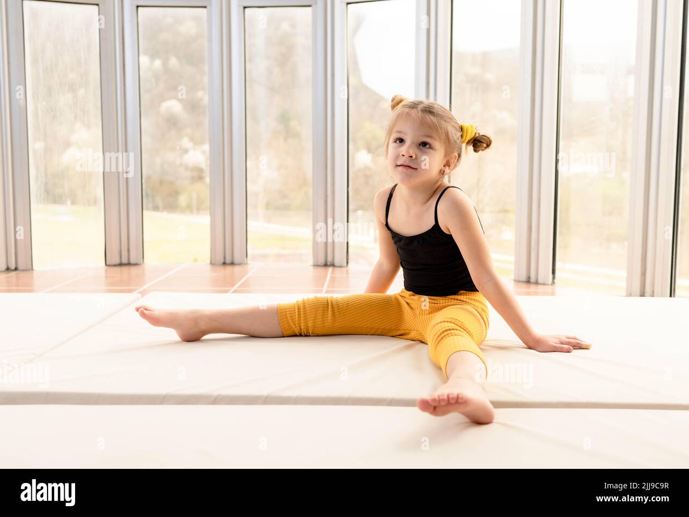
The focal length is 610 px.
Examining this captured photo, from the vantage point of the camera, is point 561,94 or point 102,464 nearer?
point 102,464

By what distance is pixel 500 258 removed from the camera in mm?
3888

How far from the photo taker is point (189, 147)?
4.49 metres

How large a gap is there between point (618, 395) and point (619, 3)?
2.67 m

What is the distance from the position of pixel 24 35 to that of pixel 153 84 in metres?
0.85

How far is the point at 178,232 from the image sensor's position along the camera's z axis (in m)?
4.56

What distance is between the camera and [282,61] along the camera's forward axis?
446 cm

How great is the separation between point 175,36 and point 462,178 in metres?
2.29

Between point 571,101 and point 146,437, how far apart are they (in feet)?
10.3

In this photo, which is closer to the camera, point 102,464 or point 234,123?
point 102,464

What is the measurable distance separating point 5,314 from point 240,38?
123 inches

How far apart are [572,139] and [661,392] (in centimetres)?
257

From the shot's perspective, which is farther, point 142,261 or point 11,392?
point 142,261

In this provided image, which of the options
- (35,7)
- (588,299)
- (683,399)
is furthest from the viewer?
(35,7)

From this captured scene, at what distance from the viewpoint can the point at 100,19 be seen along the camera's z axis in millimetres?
4243

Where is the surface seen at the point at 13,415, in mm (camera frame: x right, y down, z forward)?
(-557, 264, 1031)

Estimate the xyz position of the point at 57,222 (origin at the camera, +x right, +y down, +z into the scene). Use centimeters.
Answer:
(-201, -25, 429)

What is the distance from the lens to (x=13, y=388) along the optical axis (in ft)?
3.72

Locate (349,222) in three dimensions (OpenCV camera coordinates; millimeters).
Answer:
(40, -263, 4484)

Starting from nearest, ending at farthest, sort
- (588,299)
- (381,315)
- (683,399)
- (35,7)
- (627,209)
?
(683,399)
(381,315)
(588,299)
(627,209)
(35,7)

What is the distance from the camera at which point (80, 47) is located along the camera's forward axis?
13.9 ft

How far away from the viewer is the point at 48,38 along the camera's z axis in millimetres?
4181

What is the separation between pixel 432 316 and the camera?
4.98 ft
